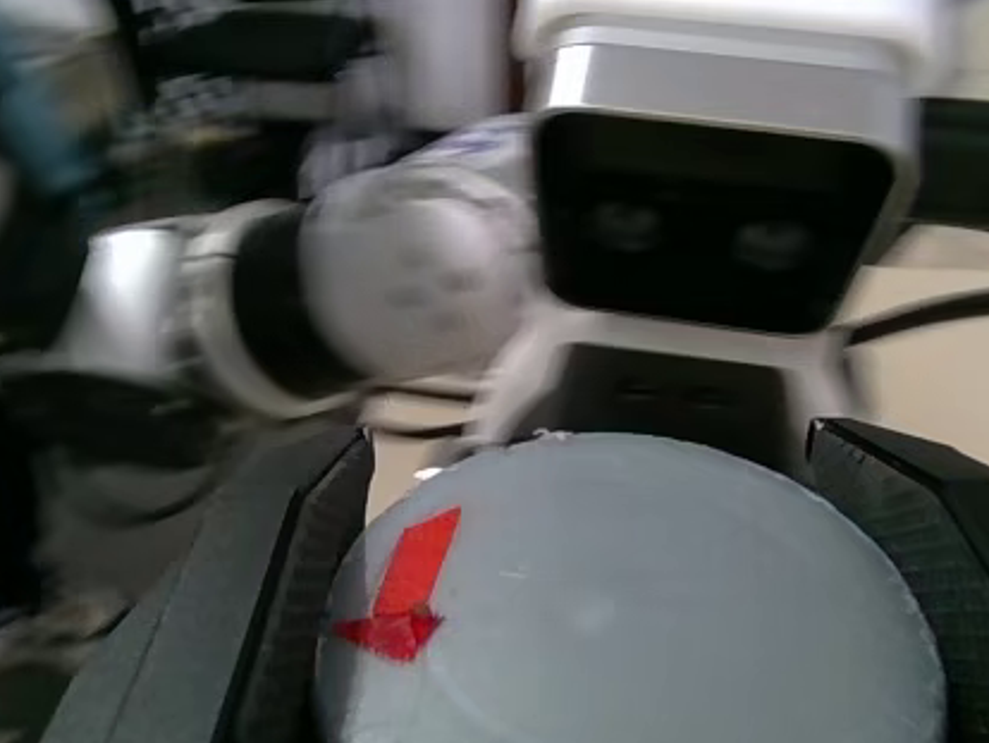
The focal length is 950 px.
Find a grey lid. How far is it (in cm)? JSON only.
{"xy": [662, 727], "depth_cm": 6.6}
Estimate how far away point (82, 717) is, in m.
0.060
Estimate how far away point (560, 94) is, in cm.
10.7
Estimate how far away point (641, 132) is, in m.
0.107
